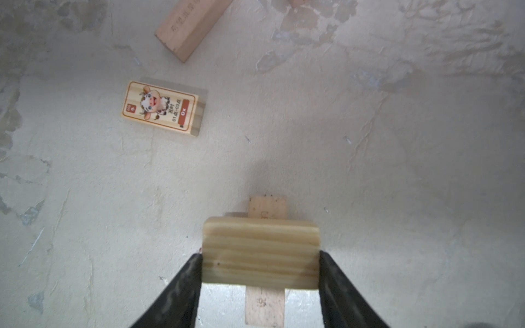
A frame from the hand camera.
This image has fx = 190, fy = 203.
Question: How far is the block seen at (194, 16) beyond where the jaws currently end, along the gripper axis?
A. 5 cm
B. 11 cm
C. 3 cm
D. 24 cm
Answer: B

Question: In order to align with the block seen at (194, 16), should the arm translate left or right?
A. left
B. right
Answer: A

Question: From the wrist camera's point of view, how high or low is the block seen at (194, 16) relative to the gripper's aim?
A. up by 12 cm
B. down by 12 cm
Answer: A

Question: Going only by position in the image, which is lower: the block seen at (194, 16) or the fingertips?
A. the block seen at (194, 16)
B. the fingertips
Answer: B

